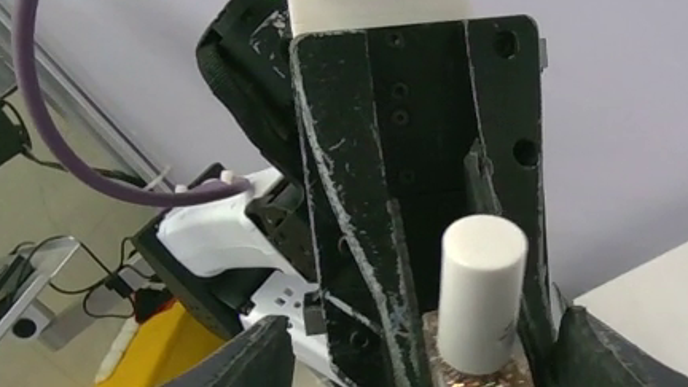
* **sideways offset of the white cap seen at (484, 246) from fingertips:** right 1.1 cm
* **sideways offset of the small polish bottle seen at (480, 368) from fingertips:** right 1.1 cm
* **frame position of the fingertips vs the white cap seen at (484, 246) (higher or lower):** lower
